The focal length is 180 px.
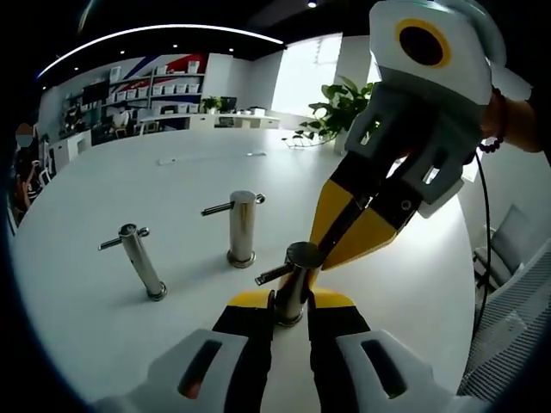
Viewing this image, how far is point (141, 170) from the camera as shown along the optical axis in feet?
0.947

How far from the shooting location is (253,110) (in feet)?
11.120

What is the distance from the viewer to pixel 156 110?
315.0 centimetres

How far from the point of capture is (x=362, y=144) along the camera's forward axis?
0.100 meters

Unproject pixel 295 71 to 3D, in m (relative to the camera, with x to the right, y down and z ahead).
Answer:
(0.201, -2.979, 3.118)

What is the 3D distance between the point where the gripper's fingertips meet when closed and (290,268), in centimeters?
4.0

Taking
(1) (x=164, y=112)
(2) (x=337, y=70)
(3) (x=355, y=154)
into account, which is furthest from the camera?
(1) (x=164, y=112)

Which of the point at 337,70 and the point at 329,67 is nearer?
the point at 337,70

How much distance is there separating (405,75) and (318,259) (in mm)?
118

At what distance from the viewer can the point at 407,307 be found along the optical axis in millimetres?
130

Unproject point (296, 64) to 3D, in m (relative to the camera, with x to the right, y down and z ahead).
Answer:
(0.222, -3.179, 3.045)

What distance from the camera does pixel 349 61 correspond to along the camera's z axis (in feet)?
6.669

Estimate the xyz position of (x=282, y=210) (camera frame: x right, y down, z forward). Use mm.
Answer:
(-5, 1, 250)

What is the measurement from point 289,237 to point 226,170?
21.9 centimetres

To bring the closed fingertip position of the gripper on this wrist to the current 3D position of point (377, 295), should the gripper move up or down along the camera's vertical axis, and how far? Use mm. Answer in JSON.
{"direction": "down", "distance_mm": 23}

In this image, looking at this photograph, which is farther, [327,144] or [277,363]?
[327,144]

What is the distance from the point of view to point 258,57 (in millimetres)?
3917

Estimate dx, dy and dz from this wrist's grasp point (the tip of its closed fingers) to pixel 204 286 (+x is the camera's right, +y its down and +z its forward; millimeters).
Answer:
(-69, 3, 10)

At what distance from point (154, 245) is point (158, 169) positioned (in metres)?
0.243

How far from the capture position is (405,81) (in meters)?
0.070

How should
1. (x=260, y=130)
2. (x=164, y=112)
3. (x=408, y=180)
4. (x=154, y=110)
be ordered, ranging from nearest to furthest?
(x=408, y=180), (x=260, y=130), (x=154, y=110), (x=164, y=112)

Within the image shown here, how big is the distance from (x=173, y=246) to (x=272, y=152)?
44.3cm

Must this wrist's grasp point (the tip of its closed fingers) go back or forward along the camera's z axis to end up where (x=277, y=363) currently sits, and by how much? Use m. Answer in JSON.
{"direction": "back", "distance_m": 0.031}

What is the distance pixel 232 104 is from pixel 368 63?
8.667 feet

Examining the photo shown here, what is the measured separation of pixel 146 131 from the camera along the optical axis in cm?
260.1

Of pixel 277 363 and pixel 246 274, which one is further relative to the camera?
pixel 246 274

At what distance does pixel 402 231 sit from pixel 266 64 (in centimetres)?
535.7
